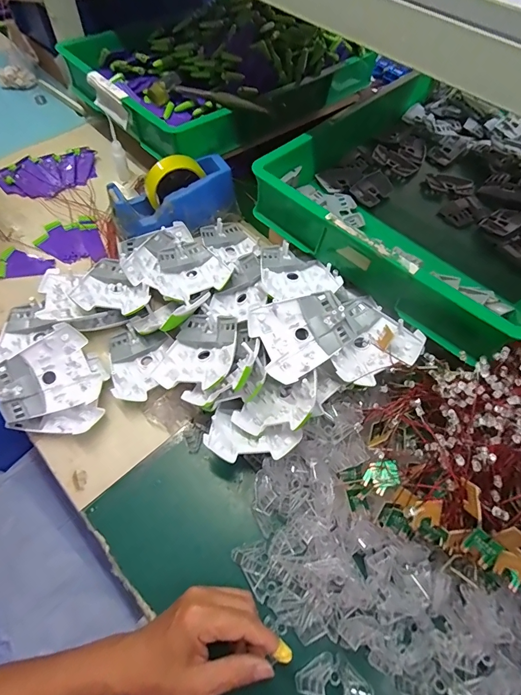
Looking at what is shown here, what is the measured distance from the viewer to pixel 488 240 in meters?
0.510

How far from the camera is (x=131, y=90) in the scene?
641 mm

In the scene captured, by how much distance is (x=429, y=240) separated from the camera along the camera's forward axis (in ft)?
1.695

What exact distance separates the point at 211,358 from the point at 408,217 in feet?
1.201

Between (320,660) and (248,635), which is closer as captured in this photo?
(248,635)

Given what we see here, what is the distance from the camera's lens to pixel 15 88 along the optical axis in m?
0.784

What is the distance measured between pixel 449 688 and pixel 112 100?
855mm

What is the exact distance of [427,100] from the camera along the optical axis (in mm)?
672

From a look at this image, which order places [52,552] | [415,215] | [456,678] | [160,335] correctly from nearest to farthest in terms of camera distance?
[456,678] < [160,335] < [415,215] < [52,552]

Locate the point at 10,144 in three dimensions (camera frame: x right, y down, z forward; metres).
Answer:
(-0.560, -0.456, 0.777)

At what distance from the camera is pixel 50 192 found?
0.633 m

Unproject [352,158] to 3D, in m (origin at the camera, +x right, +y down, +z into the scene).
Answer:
(0.150, -0.310, 0.576)

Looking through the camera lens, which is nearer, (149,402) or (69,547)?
(149,402)

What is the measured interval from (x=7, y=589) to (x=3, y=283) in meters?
0.543

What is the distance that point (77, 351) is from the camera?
448 mm

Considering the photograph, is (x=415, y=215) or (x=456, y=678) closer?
(x=456, y=678)

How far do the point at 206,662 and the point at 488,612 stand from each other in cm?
25.9

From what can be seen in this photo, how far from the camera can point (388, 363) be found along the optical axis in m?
0.403

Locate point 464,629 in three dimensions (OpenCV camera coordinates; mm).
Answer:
(191, 264, 360)

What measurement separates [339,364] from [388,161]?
1.260 ft

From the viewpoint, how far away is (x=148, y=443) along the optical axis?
17.27 inches

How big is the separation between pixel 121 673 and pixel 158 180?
1.829ft

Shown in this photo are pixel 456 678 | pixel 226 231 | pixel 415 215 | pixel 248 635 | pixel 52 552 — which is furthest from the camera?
pixel 52 552
